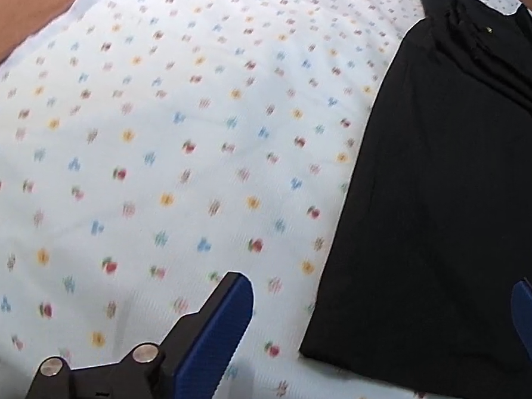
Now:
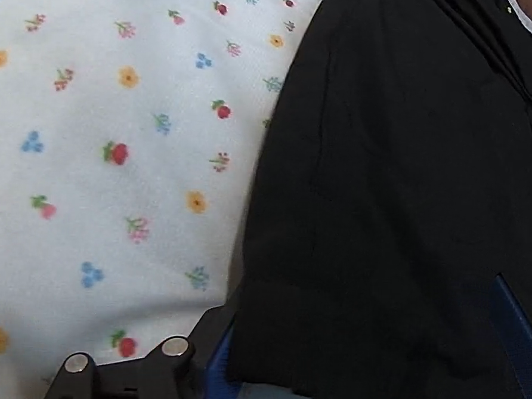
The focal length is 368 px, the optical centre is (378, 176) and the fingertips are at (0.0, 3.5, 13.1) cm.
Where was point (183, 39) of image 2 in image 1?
[280, 172]
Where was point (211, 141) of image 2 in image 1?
[311, 232]
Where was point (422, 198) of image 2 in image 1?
[462, 253]
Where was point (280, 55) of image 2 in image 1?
[346, 166]
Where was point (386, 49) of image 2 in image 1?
[424, 143]
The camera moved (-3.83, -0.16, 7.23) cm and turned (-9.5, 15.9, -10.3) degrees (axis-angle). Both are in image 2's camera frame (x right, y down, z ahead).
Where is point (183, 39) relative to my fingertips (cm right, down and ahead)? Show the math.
In image 1: (280, 172)
Lens distortion: too large to triangulate
Depth ~ 11.2 cm
Right of the camera ~ -7.0 cm
Down from the camera ~ -4.9 cm
From the fingertips = (right, down, depth) - fingertips = (-7.0, -4.9, 11.2) - (0.0, 3.5, 13.1) = (-7.0, -8.4, -1.9) cm
Is that point where the fingertips would close? no
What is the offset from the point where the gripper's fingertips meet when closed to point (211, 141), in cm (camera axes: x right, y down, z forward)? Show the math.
In image 1: (311, 232)
Lens distortion: too large to triangulate
Depth ~ 11.1 cm
Right of the camera ~ -5.5 cm
Down from the camera ~ -1.1 cm
From the fingertips = (right, down, depth) - fingertips = (-5.5, -1.1, 11.1) - (0.0, 3.5, 13.1) = (-5.5, -4.6, -2.0) cm
Is that point where the fingertips would close? no
